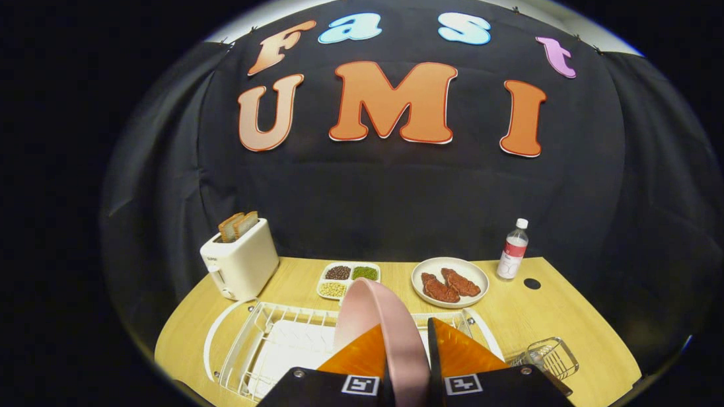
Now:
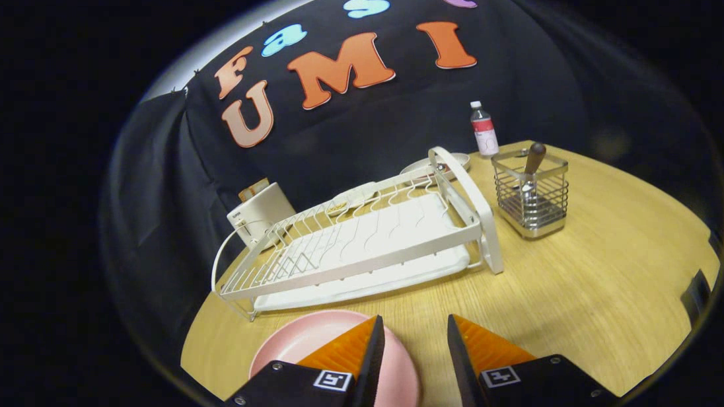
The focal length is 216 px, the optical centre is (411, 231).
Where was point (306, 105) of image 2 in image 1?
[333, 133]
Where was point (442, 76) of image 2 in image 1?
[497, 160]
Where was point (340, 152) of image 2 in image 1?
[347, 206]
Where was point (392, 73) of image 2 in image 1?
[448, 136]
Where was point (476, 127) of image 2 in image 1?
[509, 249]
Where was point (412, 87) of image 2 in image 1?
[460, 162]
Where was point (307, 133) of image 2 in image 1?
[319, 168]
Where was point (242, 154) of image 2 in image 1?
[239, 153]
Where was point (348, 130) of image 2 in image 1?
[367, 185]
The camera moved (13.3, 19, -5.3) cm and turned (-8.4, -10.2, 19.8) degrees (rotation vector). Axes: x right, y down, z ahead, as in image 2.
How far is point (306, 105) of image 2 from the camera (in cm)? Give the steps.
Match in image 1: (333, 133)
Lens distortion: too large to triangulate
Depth by eye ≈ 56.2 cm
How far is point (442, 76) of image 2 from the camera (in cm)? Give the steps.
Match in image 1: (497, 160)
Lens distortion: too large to triangulate
Depth by eye ≈ 52.9 cm
